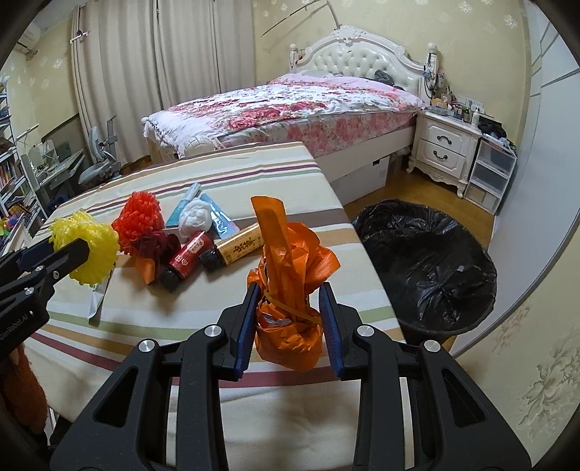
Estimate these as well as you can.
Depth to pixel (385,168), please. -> Somewhere near 1400 mm.
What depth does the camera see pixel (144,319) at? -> 169 mm.
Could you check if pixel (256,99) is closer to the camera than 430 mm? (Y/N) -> N.
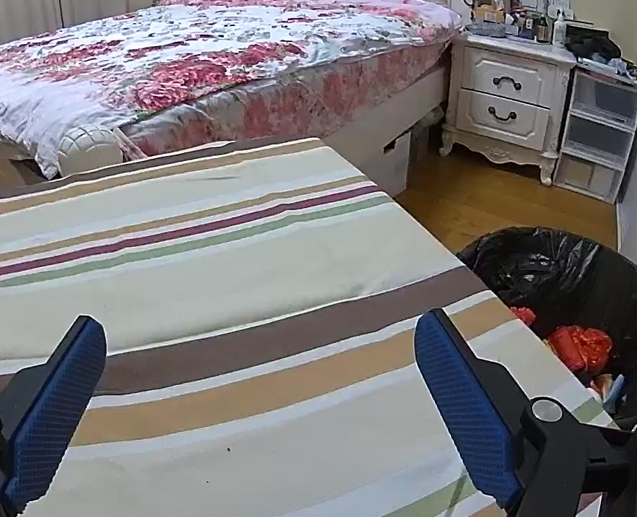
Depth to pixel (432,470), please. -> Somewhere near 197 mm.
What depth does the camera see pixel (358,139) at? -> 1242 mm.
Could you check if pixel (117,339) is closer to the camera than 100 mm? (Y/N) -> N.
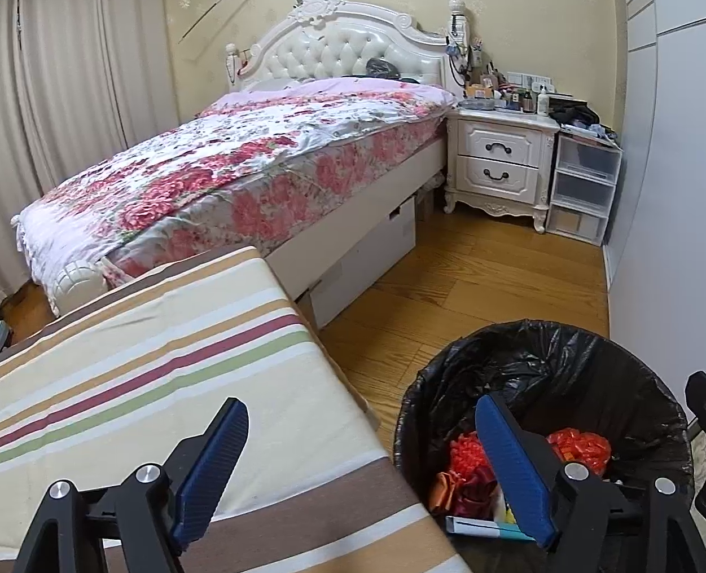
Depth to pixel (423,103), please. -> Somewhere near 1258 mm.
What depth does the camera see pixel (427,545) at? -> 117 mm.
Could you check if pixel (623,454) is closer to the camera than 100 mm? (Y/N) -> N.
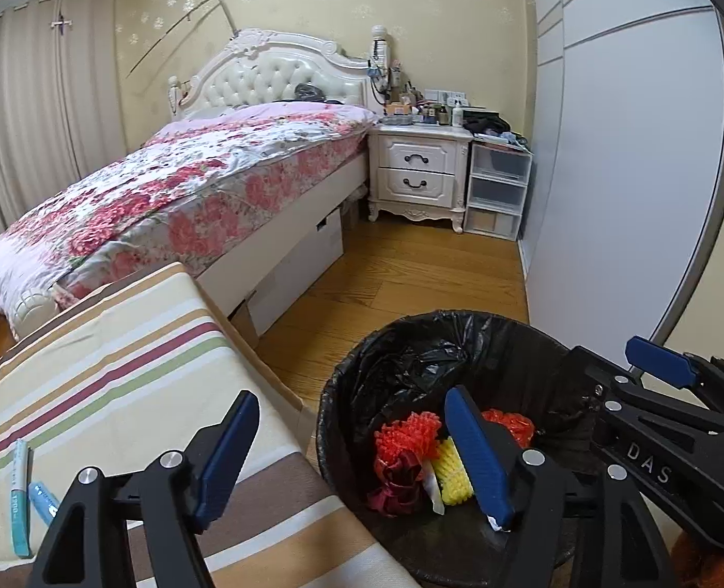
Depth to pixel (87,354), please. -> Somewhere near 193 mm.
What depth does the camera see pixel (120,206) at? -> 512 mm.
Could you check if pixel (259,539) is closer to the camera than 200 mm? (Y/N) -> Y.
